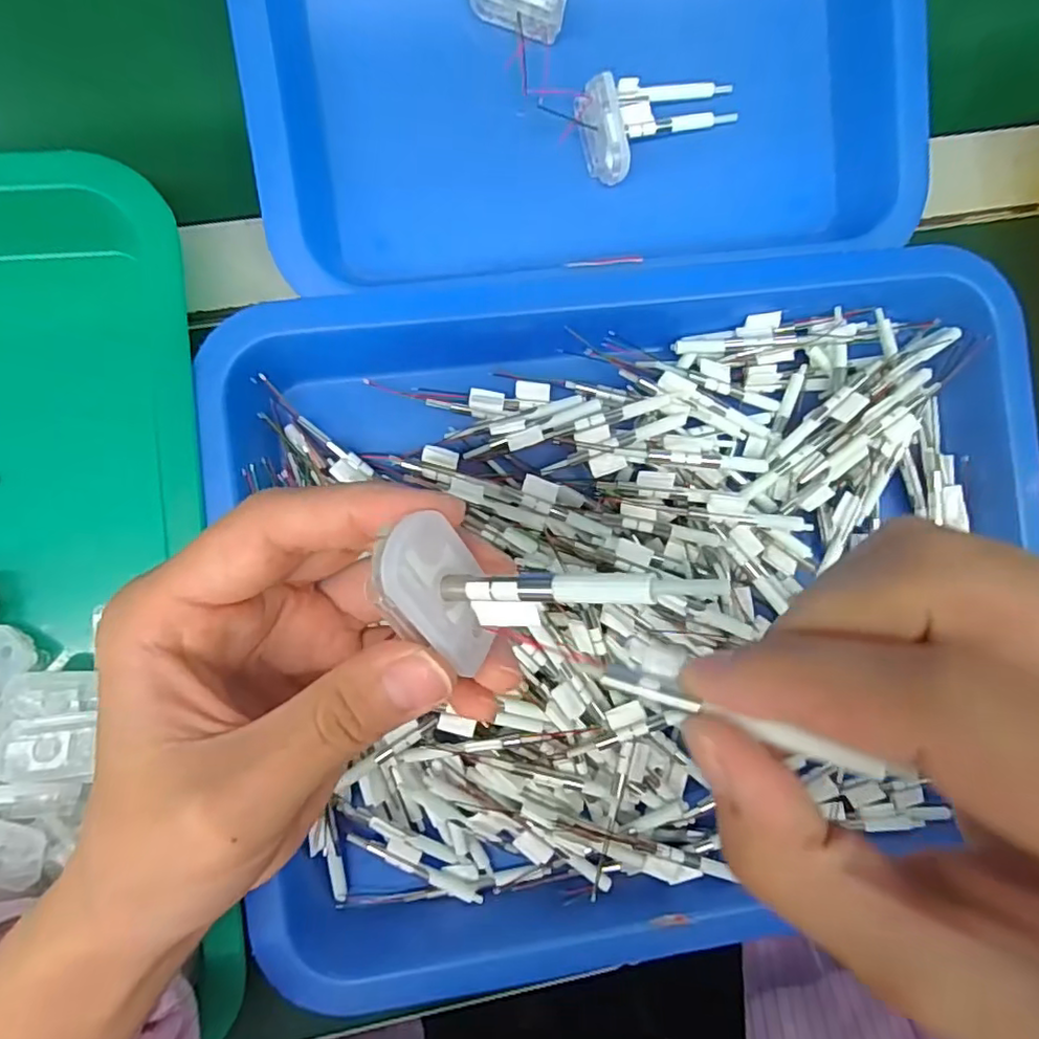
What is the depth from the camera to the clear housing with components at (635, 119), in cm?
25.7
